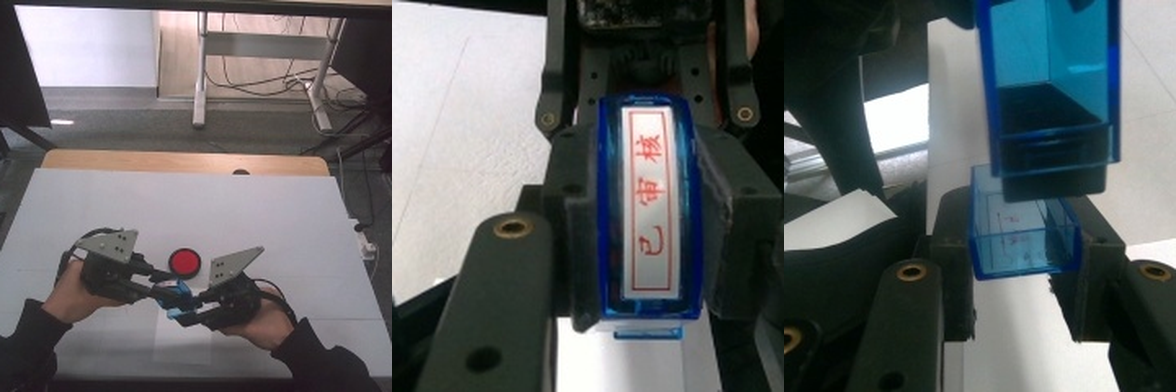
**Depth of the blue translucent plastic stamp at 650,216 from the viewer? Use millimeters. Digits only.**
89

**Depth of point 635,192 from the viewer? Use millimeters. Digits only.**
90

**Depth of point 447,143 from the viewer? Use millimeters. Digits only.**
354

